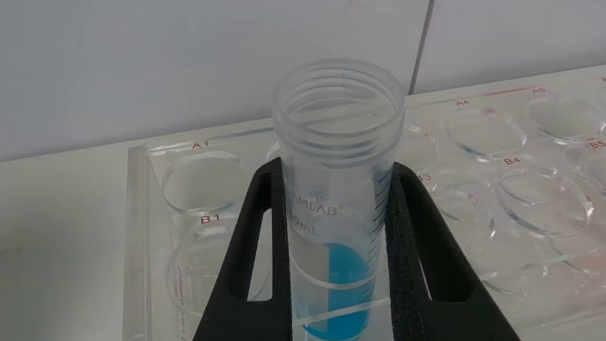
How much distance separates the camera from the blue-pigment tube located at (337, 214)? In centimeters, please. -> 12
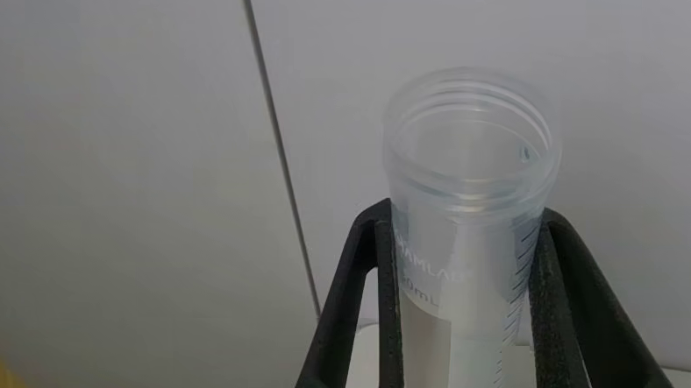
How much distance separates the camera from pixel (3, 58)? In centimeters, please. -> 37
